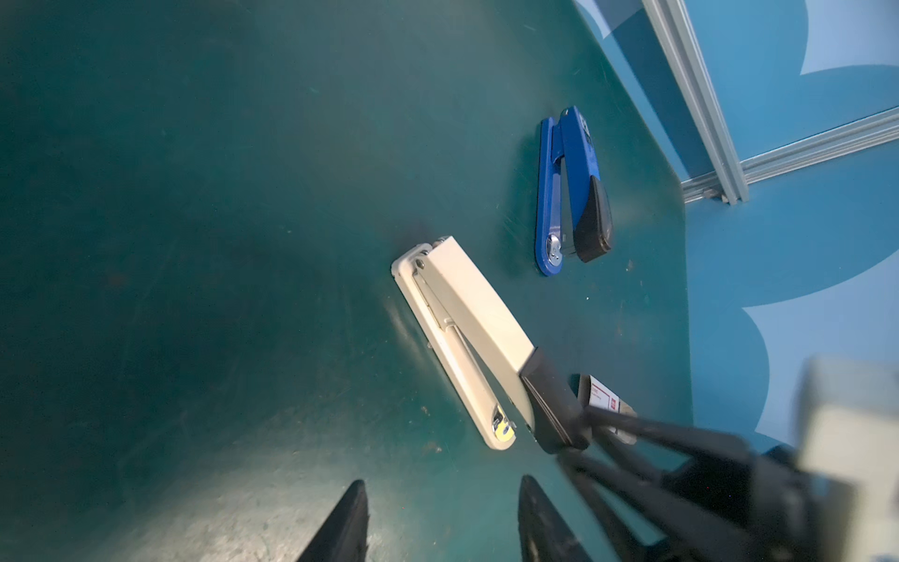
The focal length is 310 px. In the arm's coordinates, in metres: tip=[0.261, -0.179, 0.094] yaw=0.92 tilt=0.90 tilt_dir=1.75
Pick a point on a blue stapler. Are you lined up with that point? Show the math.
Blue stapler: pixel (566, 141)
Where the gripper would land if lowered vertically: (329, 438)
Error right in the picture ≈ 0.196 m
Error up in the picture ≈ 0.222 m
Picture right, in the arm's axes = (cos(yaw), sin(yaw)) = (cos(0.92), sin(0.92)) = (0.606, 0.796)
Picture up, in the arm's axes = (-sin(yaw), cos(yaw)) = (-0.796, 0.606)
Move = error right × picture right + error up × picture up = 0.196 × (0.606, 0.796) + 0.222 × (-0.796, 0.606) = (-0.058, 0.291) m
Target = tip + move = (0.261, -0.179) + (-0.058, 0.291) = (0.203, 0.112) m
Length of the move = √((-0.058)² + 0.291²) = 0.297 m
Lined up (within 0.02 m)? 0.297 ≥ 0.02, so no
